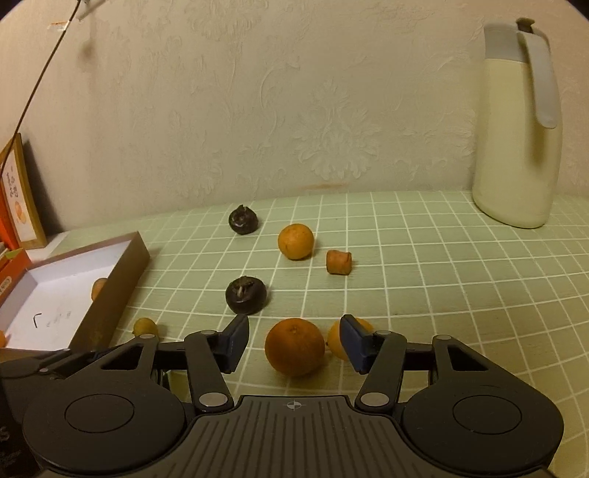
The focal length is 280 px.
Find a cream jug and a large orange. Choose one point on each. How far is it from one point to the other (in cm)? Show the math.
Cream jug: pixel (516, 129), depth ≈ 21.6 cm
Large orange: pixel (295, 345), depth ≈ 17.6 cm
Offset in the image plane ≈ 32.7 cm
Depth offset = 21.6 - 17.6 = 4.0 cm
Straight-line distance = √(offset in the image plane² + depth offset²) = √(32.7² + 4.0²) = 32.9 cm
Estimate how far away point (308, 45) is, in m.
0.313
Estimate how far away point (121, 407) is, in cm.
4.6
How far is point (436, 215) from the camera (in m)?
0.331
